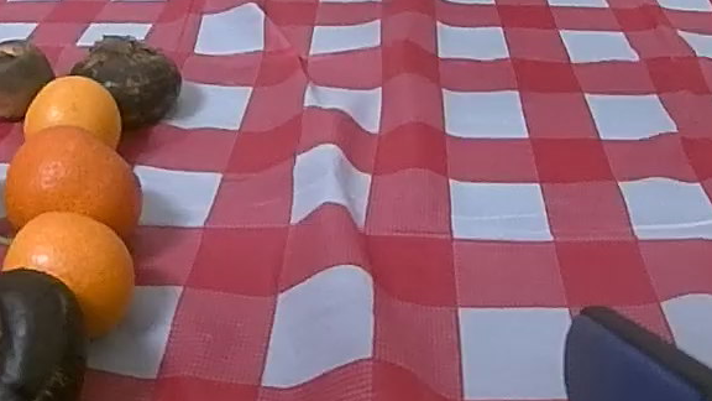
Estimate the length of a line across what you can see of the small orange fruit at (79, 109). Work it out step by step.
Actual span ≈ 2.9 cm
Endpoints: (31, 104), (120, 115)
Span in the image = √((120 − 31)² + (115 − 104)²) = 90 px
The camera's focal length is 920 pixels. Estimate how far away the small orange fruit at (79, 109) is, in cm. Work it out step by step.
Distance from the camera = focal length × actual span / span in the image = 920 × 2.9 / 90 = 29.6 cm
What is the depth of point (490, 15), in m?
0.41
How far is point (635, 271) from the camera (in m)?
0.24
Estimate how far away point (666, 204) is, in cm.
27.0
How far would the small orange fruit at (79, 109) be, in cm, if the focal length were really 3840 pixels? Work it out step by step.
Distance from the camera = focal length × actual span / span in the image = 3840 × 2.9 / 90 = 123.7 cm
